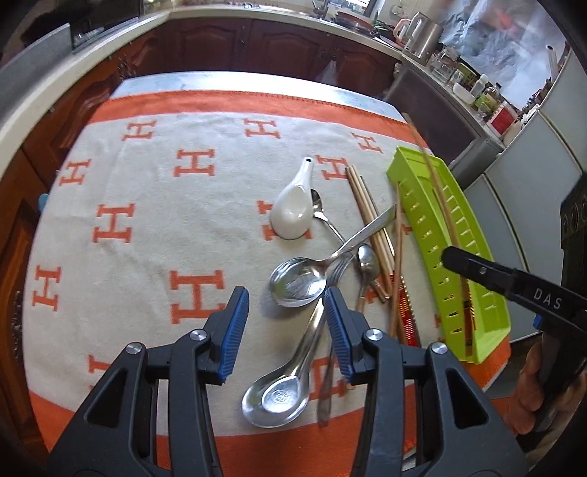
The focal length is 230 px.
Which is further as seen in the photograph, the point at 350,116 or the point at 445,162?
the point at 445,162

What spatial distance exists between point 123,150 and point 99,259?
0.147 meters

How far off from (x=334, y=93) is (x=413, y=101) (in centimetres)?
64.9

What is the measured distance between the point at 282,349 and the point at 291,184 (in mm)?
155

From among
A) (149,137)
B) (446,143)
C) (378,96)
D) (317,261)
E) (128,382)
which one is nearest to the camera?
(128,382)

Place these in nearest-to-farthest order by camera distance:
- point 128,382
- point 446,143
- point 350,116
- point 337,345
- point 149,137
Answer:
point 128,382, point 337,345, point 149,137, point 350,116, point 446,143

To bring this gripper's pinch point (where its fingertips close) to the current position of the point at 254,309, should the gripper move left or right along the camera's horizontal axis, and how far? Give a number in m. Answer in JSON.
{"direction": "left", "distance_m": 0.027}

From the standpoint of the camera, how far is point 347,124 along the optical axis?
35.4cm

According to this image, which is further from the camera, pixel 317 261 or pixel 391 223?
pixel 391 223

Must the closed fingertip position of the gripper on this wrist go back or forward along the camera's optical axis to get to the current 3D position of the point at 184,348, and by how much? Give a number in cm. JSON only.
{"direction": "back", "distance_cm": 6.3}

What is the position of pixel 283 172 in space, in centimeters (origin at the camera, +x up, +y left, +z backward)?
(6.7, 0.4, -25.5)

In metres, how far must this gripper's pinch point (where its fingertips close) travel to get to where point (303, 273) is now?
0.052

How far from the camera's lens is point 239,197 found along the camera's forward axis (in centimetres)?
22.4

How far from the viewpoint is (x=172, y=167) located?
0.731 feet

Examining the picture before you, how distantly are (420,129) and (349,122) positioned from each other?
65.8cm

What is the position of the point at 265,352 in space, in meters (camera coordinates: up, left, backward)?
(-0.096, 0.017, -0.159)

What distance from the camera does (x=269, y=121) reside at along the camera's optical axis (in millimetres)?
301

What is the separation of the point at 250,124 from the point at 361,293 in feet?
0.846

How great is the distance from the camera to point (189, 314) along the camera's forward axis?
0.520 feet

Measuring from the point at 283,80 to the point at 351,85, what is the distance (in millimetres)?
752

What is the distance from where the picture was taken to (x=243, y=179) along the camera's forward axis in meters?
0.236

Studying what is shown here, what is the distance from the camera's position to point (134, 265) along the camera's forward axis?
16.3 centimetres

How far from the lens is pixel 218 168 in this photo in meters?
0.236

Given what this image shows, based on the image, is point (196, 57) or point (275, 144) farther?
point (196, 57)

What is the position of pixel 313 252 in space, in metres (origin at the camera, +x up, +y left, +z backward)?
(-0.020, -0.024, -0.214)

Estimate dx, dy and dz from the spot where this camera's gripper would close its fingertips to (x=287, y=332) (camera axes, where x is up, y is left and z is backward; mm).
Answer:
(-48, 0, -40)

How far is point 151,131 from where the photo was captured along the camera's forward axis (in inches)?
9.58
